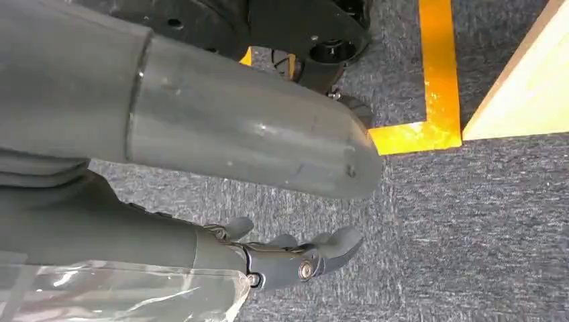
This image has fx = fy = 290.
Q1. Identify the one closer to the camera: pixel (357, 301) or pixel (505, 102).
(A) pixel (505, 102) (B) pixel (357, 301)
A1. A

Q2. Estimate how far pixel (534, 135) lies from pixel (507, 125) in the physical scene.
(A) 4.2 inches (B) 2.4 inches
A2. A

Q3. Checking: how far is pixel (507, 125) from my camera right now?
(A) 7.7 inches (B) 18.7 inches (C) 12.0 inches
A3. B

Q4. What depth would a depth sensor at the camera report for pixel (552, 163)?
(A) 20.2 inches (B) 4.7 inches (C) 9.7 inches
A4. A

